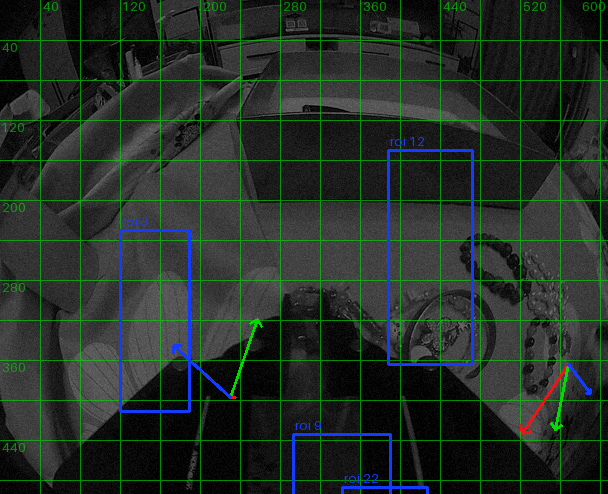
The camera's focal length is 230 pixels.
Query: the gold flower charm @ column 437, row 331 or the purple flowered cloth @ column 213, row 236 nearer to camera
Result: The gold flower charm.
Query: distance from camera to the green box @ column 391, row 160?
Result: 13.7cm.
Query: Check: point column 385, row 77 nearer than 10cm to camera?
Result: No.
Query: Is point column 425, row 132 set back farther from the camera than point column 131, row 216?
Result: No.
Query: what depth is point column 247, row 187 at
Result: 17.9cm.
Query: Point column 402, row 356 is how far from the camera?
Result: 10.7cm.
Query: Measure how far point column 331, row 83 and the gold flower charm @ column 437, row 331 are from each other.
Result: 30.3cm.
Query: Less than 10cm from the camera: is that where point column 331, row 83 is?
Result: No.
